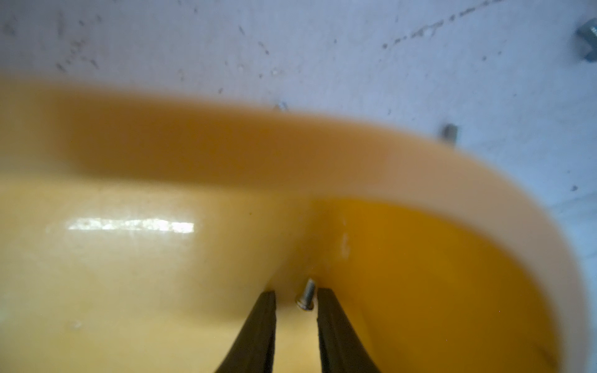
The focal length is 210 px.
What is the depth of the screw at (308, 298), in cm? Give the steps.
True size ~ 1.3 cm
Edges: (302, 309), (316, 284)
Size in the image = sqrt((316 - 302)**2 + (309 - 284)**2) = 29 px
Distance = focal length * true size / size in the image = 210 * 1.3 / 29 = 9.4 cm
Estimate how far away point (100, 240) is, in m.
0.074
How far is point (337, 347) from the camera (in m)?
0.063
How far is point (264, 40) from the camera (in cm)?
7.1
